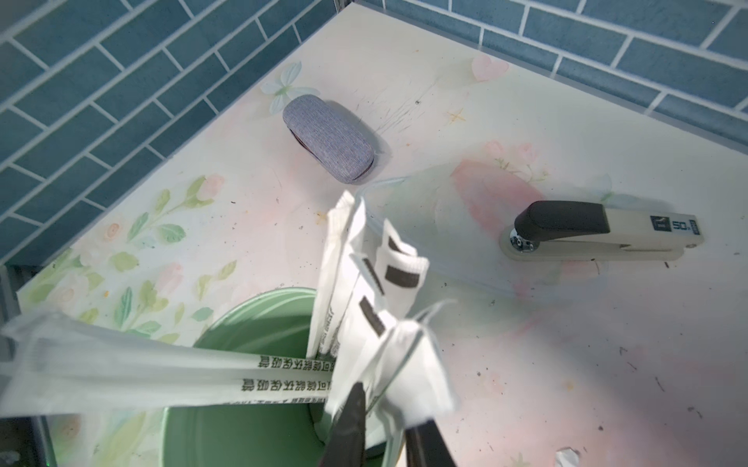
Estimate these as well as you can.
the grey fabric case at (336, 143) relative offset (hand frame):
0.05 metres to the left, 0.04 metres up, 0.28 metres forward
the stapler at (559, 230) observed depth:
0.22 metres
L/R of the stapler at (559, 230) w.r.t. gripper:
right
